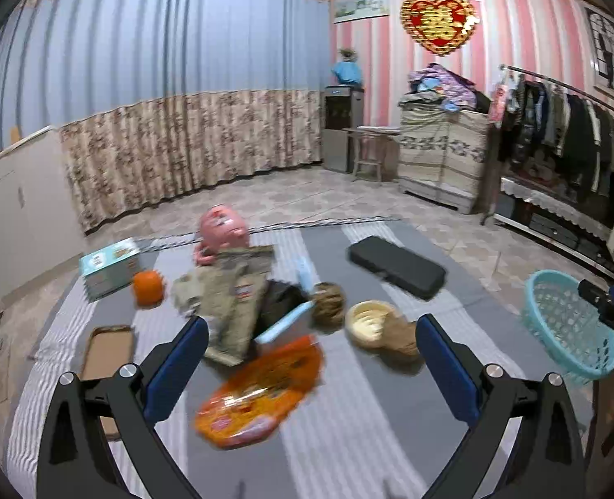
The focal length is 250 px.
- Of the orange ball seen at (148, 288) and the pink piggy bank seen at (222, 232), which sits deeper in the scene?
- the pink piggy bank
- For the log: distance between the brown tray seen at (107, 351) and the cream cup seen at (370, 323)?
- 12.7 in
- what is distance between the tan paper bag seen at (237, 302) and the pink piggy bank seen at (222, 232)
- 7.0 in
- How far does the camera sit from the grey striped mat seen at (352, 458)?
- 5.9 in
